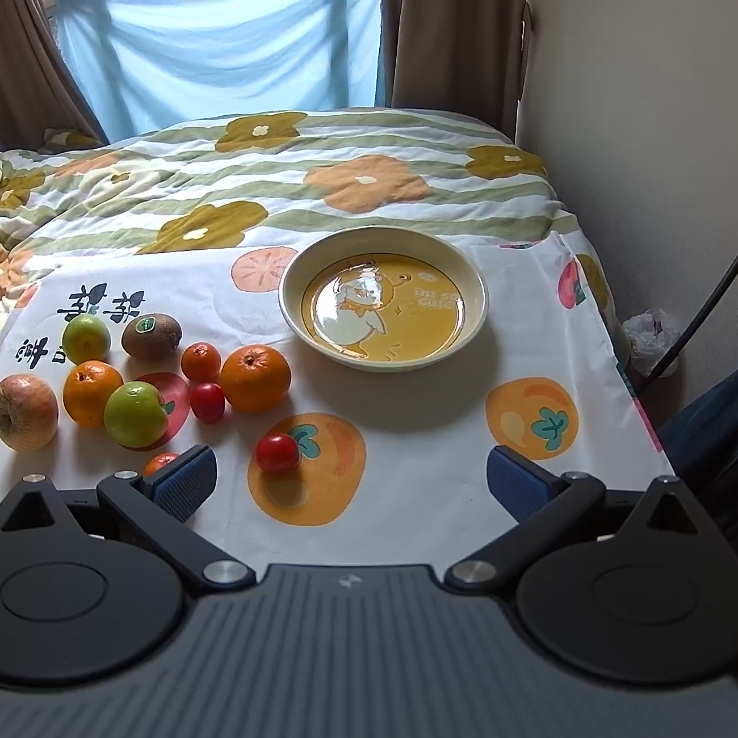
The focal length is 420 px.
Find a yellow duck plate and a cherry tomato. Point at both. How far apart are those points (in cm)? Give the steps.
Yellow duck plate: pixel (476, 284), depth ≈ 40.3 cm
Cherry tomato: pixel (208, 402), depth ≈ 33.2 cm
Gap across the image ≈ 26.4 cm
Depth gap = 40.3 - 33.2 = 7.1 cm
Distance = √(gap across the image² + depth gap²) = √(26.4² + 7.1²) = 27.3 cm
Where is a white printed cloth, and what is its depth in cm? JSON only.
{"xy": [428, 455], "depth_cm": 32.1}
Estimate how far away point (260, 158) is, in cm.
105.0
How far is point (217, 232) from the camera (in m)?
0.820
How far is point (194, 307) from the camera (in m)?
0.433
